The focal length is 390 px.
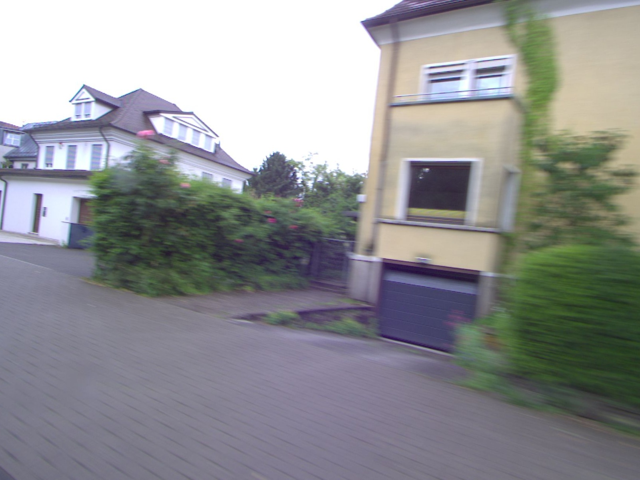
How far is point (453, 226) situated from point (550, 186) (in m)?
2.11

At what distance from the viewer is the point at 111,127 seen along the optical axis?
819 inches

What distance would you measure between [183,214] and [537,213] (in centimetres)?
763

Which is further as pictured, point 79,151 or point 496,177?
point 79,151

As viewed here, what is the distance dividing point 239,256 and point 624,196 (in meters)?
8.85

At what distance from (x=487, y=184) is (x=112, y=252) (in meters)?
8.57

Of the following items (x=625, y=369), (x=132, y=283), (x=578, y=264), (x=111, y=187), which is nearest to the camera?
(x=625, y=369)

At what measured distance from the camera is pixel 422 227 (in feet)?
31.9

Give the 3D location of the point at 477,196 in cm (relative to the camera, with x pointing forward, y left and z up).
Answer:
(920, -362, 97)

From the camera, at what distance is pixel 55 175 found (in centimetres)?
2082

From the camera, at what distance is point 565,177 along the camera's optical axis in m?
8.10

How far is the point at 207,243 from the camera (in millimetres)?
9715

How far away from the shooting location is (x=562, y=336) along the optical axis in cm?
418

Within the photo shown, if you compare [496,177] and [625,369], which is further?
[496,177]

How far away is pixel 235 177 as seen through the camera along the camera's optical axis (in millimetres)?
29747

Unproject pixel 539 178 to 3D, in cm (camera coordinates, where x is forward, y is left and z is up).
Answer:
(994, -545, 146)

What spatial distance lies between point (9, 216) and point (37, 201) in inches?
115

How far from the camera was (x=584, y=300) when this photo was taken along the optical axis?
4.06 meters

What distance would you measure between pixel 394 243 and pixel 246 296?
3.91 metres

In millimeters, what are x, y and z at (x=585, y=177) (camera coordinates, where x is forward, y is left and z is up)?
(7972, -5285, 1197)

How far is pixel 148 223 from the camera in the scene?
7.96m

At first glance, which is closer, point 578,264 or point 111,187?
point 578,264

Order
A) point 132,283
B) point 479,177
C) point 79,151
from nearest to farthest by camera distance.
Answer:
point 132,283, point 479,177, point 79,151
